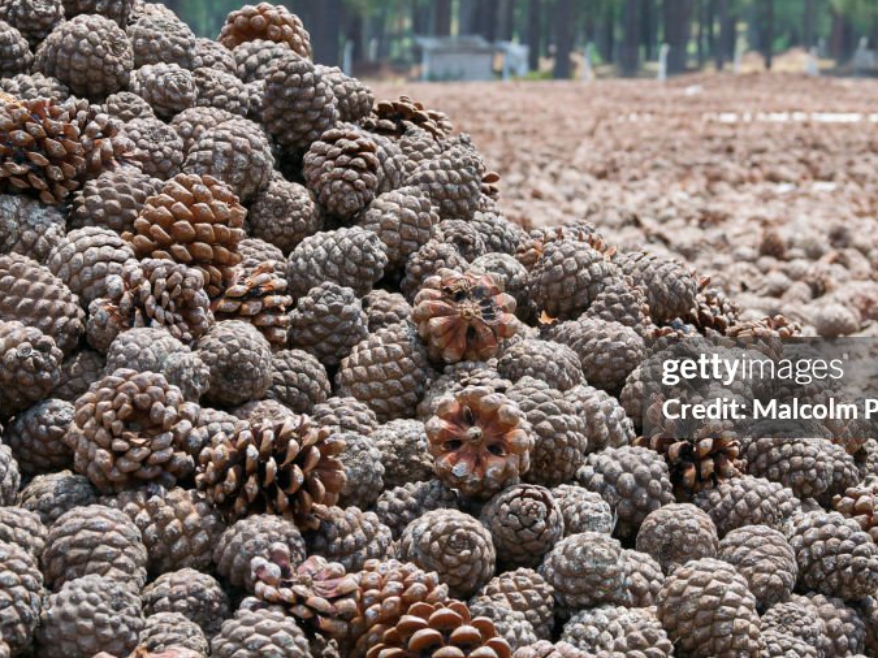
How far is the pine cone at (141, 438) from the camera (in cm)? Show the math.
Opposite edges: (67, 440), (198, 440)
True size ≈ 22.0 cm
Apparent size = 198 - 67 = 131 px
Focal length ≈ 1290 px
Depth = focal length × true size / apparent size = 1290 × 22.0 / 131 = 216.6 cm
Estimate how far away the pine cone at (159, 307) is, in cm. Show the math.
Opposite edges: (87, 308), (211, 308)
True size ≈ 23.3 cm
Apparent size = 211 - 87 = 124 px
Depth = focal length × true size / apparent size = 1290 × 23.3 / 124 = 242.4 cm
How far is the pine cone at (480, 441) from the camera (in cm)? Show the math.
Opposite edges: (480, 386), (480, 498)
True size ≈ 20.3 cm
Apparent size = 498 - 386 = 112 px
Depth = focal length × true size / apparent size = 1290 × 20.3 / 112 = 233.8 cm
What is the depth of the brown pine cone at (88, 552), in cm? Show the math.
Opposite edges: (41, 556), (147, 556)
True size ≈ 16.4 cm
Apparent size = 147 - 41 = 106 px
Depth = focal length × true size / apparent size = 1290 × 16.4 / 106 = 199.6 cm
